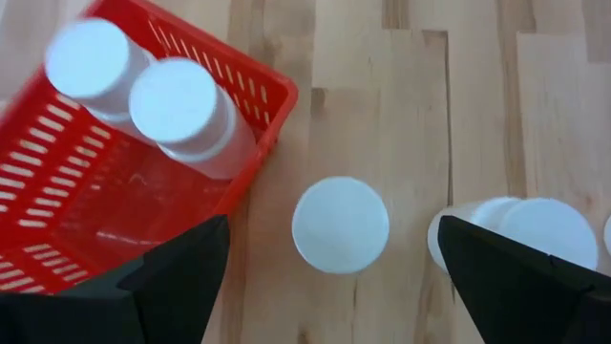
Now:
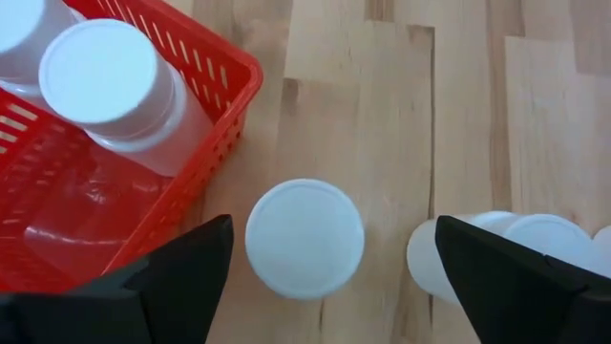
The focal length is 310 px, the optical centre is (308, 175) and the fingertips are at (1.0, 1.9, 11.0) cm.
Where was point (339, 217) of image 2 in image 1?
[367, 208]
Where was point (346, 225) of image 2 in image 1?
[373, 215]
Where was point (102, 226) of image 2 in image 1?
[166, 224]
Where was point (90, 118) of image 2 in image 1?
[166, 137]
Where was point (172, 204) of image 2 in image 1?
[229, 204]
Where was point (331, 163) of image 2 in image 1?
[358, 161]
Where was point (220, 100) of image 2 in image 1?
[259, 112]
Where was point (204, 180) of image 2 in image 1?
[251, 181]
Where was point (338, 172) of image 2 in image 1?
[364, 168]
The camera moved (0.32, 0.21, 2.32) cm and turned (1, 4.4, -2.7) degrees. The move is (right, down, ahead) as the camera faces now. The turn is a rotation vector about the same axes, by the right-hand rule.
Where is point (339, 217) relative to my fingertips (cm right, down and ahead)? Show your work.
Same point in image 1: (367, 208)
Lens distortion: small
With the camera's turn undone = (367, 208) rotated by (-1, -4.4, 2.7) degrees = (341, 215)
Parallax in x = 341 - 339 = 2 px, too small to triangulate
Depth ~ 9.3 cm
Right of the camera = (x - centre x) * depth / focal length = (339 - 308) * 9.3 / 310 = 0.9 cm
Down from the camera = (y - centre y) * depth / focal length = (217 - 175) * 9.3 / 310 = 1.3 cm
Offset = (right, down, depth) - fingertips = (0.9, 1.3, 9.3) - (1.0, 1.9, 11.0) = (-0.1, -0.6, -1.7) cm
Would closing now pinch that exact spot? maybe
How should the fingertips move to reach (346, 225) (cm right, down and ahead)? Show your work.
Same point in image 1: (373, 215)
Lens distortion: small
With the camera's turn undone = (373, 215) rotated by (-1, -4.4, 2.7) degrees = (347, 222)
Parallax in y = 222 - 225 = -3 px, too small to triangulate
Depth ~ 9.2 cm
Right of the camera = (x - centre x) * depth / focal length = (346 - 308) * 9.2 / 310 = 1.1 cm
Down from the camera = (y - centre y) * depth / focal length = (225 - 175) * 9.2 / 310 = 1.5 cm
Offset = (right, down, depth) - fingertips = (1.1, 1.5, 9.2) - (1.0, 1.9, 11.0) = (0.1, -0.4, -1.8) cm
Would closing now pinch that exact spot? yes
